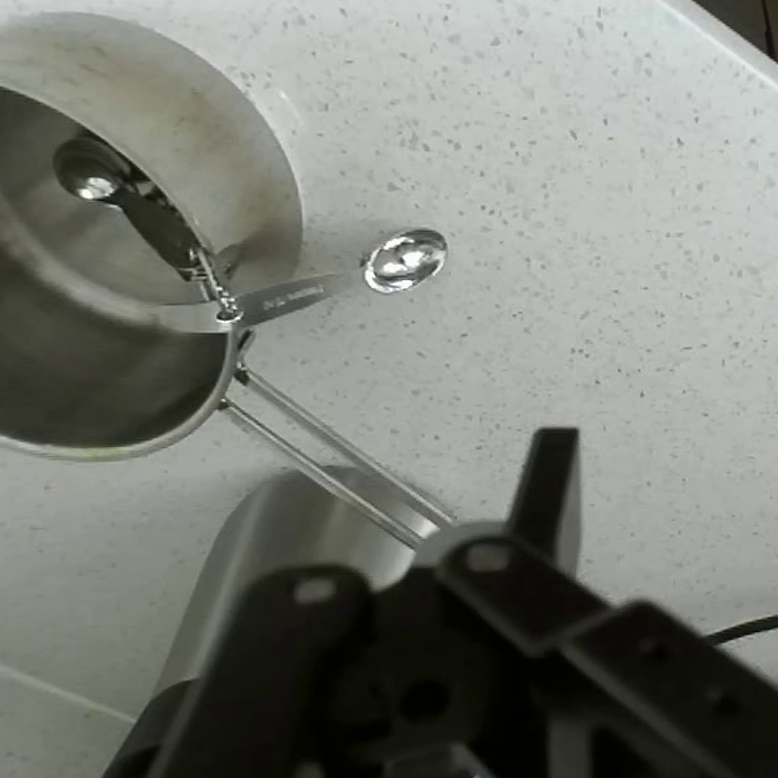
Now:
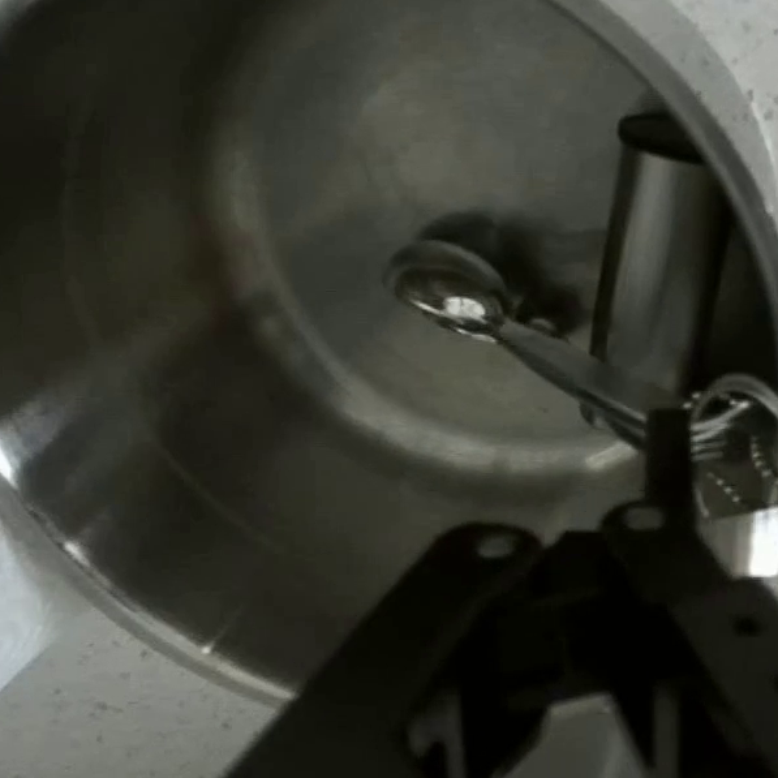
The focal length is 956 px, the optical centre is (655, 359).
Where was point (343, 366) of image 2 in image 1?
[83, 277]
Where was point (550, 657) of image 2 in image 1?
on the gripper
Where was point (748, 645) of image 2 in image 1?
on the gripper
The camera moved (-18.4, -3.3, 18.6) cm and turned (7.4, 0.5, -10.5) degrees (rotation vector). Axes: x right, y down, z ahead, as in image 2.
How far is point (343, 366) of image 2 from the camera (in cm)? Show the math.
Same point in image 1: (83, 277)
Lens distortion: small
Without the rotation = (83, 277) rotated by (-7.4, -0.5, 10.5) degrees = (90, 297)
Shift in x = 90 − 343 = -253 px
Pixels from centre = 90 − 655 = -565 px
Depth = (focal length × move right − pixels from centre × move ahead) / shift = (956 × (-18.4) − (-565) × 18.6) / (-253) = (-17590.4 − (-10509)) / (-253) = -7081.4 / (-253) = 28.0 cm
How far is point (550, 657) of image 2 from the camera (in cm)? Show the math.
Same point in image 1: it moves with the camera, so can't triangulate
Depth by eye ≈ 11.6 cm
